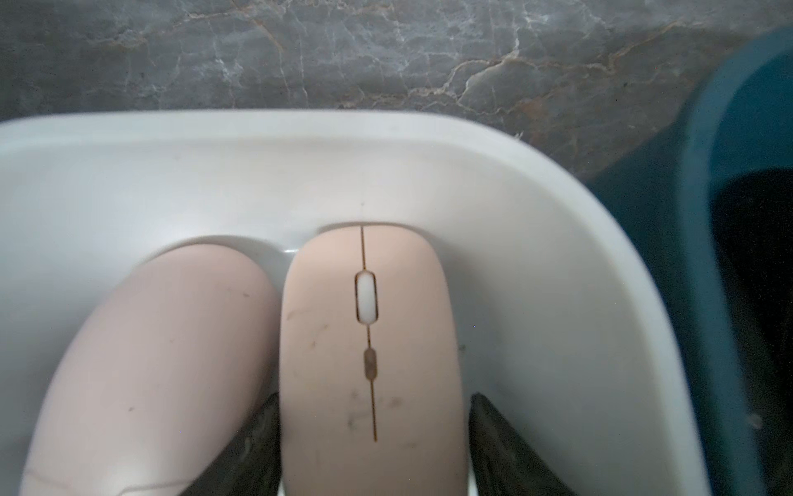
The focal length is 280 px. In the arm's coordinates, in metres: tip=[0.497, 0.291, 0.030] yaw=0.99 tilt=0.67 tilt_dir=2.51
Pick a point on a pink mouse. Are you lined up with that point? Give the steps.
Pink mouse: at (369, 326)
Spot straight below the gripper: (383, 406)
Error right in the image: about -0.005 m
Error up in the image: about 0.026 m
Image right, in the arm's axes = (cos(yaw), sin(yaw)) = (cos(0.99), sin(0.99)) = (0.549, 0.836)
Image up, in the arm's axes = (-sin(yaw), cos(yaw)) = (-0.836, 0.549)
Move = error right * image right + error up * image up = -0.005 * (0.549, 0.836) + 0.026 * (-0.836, 0.549) = (-0.024, 0.010) m
Goal = tip + move = (0.497, 0.291) + (-0.024, 0.010) = (0.473, 0.301) m
Distance to move = sqrt((-0.024)^2 + 0.010^2) = 0.026 m
Lined up (within 0.02 m)? 0.026 >= 0.02, so no
